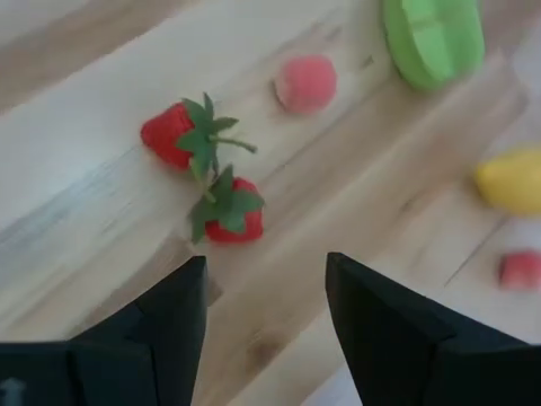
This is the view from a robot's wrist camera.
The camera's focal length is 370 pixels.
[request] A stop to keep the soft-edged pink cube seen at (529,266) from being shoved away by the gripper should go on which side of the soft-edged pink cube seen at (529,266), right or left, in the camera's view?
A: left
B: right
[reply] B
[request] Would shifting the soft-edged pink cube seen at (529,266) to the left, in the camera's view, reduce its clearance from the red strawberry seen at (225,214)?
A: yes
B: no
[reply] A
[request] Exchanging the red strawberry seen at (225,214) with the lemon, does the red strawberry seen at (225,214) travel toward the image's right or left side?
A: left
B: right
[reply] B
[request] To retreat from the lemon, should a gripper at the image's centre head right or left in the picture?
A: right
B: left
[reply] B
